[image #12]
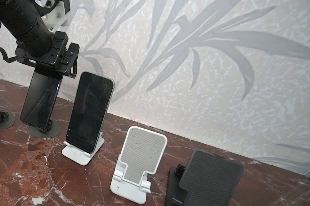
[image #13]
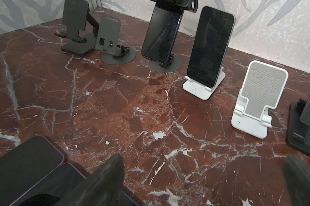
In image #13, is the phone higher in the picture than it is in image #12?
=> yes
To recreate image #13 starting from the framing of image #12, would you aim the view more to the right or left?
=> left
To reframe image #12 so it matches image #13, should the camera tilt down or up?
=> down
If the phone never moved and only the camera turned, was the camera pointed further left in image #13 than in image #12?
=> yes
